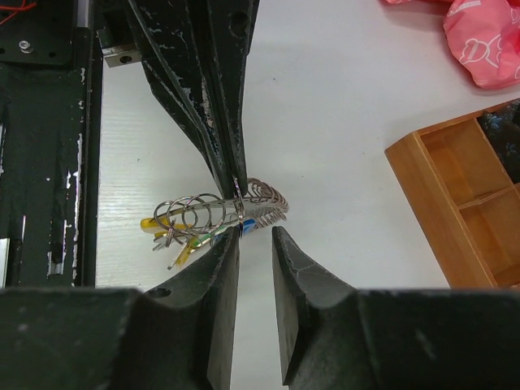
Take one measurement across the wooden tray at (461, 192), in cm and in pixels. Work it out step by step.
Real size ≈ 10.3 cm
Edge pixels: (422, 229), (513, 184)
Size in the image = √((513 − 422)² + (229 − 184)²) = 102 px
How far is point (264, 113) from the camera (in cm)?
33.3
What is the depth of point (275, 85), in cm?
34.6
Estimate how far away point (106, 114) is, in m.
0.291
